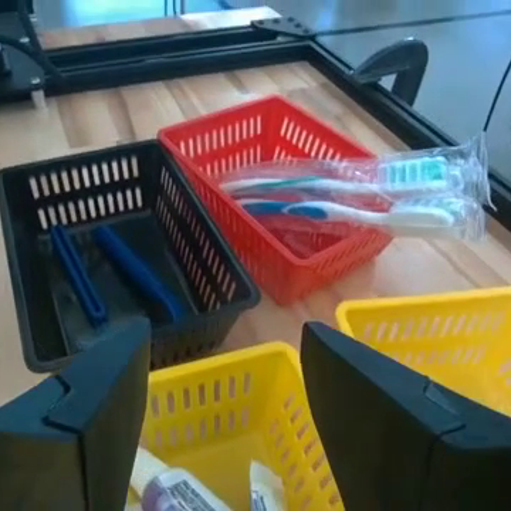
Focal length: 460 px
Query: To back away from the black bin @ <118, 186>, should the gripper move toward the right or left side of the image?
Result: Right
Query: Suppose the picture is rotated 270 degrees counterclockwise. Is the black bin @ <118, 186> then in the top or bottom half?
Result: Top
